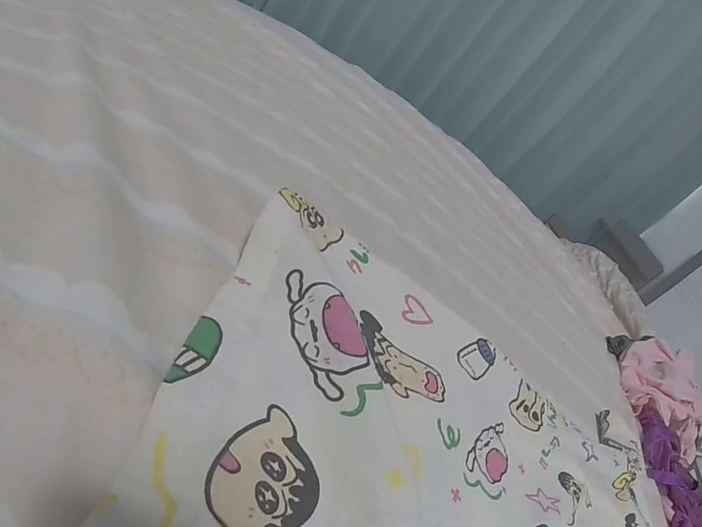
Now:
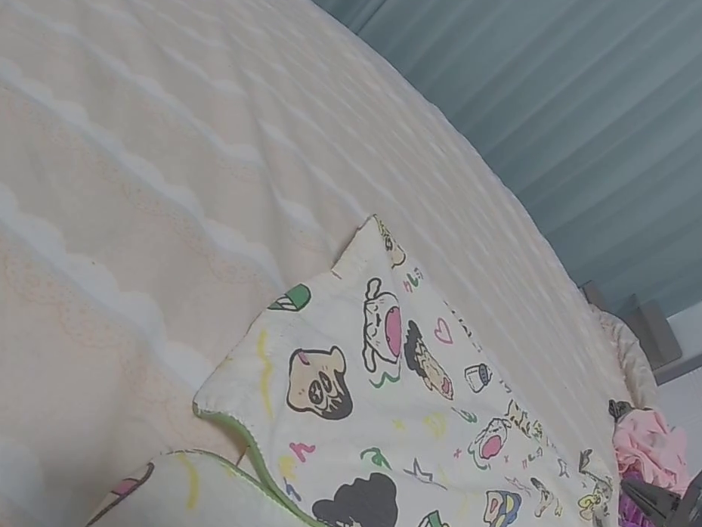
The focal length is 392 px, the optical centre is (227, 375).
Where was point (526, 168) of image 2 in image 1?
[464, 112]
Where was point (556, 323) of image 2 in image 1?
[535, 268]
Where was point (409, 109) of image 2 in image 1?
[325, 70]
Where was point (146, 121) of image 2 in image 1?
out of view
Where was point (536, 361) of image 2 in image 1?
[526, 322]
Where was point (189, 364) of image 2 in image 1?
out of view
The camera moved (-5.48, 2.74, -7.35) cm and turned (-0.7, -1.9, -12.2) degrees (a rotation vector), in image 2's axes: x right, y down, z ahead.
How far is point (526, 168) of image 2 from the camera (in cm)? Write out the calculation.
Match in image 1: (464, 112)
Lens distortion: too large to triangulate
Depth ≈ 106.8 cm
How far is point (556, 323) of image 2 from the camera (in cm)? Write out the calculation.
Match in image 1: (535, 268)
Lens distortion: too large to triangulate
Depth ≈ 58.3 cm
